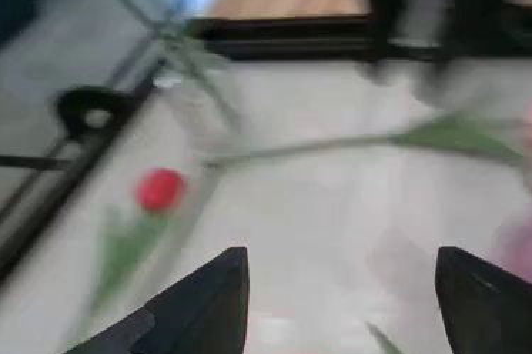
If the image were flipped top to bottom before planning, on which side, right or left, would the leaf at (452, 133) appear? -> right
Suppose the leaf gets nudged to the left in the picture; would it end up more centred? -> yes
